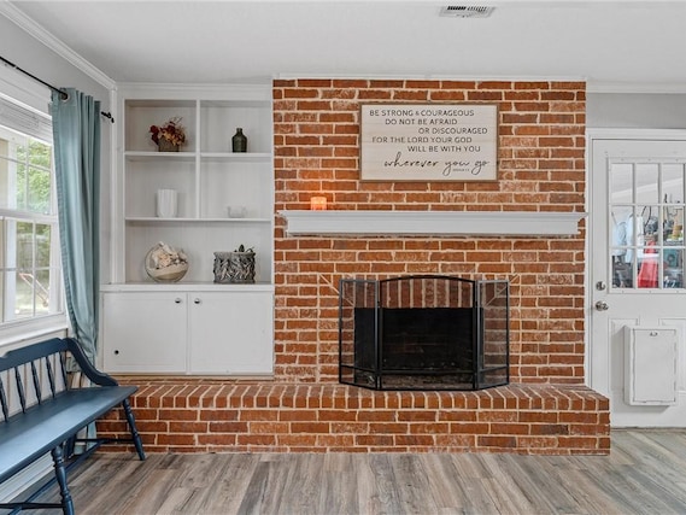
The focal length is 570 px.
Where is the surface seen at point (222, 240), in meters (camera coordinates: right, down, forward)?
(-0.88, -0.12, 4.14)

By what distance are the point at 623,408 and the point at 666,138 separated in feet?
6.17

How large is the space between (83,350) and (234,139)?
1679mm

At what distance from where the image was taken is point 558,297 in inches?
148

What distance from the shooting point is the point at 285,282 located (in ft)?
12.3

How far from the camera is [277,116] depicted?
3.74 metres

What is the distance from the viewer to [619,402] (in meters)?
3.92

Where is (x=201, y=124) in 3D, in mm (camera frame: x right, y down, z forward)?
(-1022, -961, 4121)

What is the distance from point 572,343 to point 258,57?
8.89 feet

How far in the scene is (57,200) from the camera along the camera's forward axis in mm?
3268

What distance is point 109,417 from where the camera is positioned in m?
3.44

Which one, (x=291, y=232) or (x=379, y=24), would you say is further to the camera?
(x=291, y=232)

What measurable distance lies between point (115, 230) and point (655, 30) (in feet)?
11.4

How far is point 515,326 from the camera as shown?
3.75 m

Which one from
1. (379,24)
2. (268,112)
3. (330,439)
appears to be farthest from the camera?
(268,112)

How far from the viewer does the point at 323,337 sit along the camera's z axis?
376cm

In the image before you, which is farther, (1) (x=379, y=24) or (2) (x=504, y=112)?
(2) (x=504, y=112)

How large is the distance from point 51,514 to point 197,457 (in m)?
0.87

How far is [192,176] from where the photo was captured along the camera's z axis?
4145mm

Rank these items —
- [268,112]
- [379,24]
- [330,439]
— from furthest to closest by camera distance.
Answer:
[268,112] > [330,439] > [379,24]

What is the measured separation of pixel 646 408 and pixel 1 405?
391 centimetres

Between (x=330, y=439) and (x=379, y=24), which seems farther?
(x=330, y=439)

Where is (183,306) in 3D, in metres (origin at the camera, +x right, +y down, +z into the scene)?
(-1.04, 0.32, 3.73)
